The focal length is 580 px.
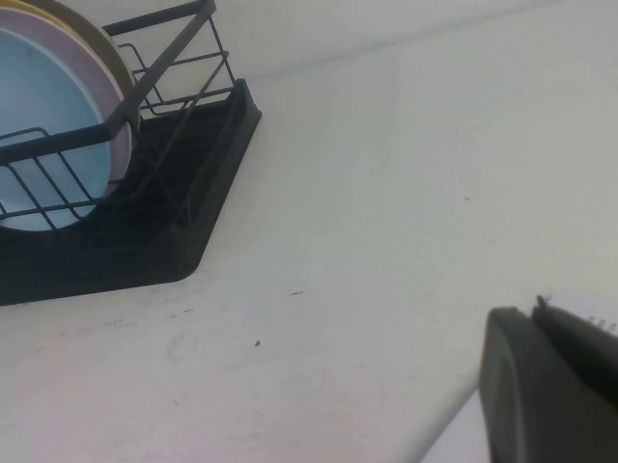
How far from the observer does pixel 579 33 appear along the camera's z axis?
60.0cm

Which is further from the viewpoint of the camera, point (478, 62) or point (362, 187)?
point (478, 62)

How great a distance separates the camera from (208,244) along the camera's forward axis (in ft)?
1.552

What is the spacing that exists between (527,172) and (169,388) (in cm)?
29.0

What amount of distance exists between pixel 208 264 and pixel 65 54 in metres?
0.199

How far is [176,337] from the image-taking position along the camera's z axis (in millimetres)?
388

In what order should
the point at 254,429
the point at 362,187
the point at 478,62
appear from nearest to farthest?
the point at 254,429 < the point at 362,187 < the point at 478,62

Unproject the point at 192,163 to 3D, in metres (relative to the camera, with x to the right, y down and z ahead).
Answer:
(-0.098, -0.068, 0.529)

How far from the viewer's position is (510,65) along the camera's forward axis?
584mm

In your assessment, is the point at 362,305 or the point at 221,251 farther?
the point at 221,251

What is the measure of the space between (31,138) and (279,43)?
14.03 inches

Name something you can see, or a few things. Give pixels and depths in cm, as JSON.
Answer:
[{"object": "plate", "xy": [48, 105], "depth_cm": 48.2}]

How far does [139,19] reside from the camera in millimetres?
650

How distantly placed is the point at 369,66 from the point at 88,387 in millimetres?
489

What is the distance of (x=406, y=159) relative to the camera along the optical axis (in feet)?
1.616

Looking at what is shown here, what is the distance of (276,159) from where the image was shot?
563 mm

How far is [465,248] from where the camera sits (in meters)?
0.377

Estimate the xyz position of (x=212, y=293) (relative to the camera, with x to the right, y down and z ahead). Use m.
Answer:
(-0.063, 0.040, 0.416)
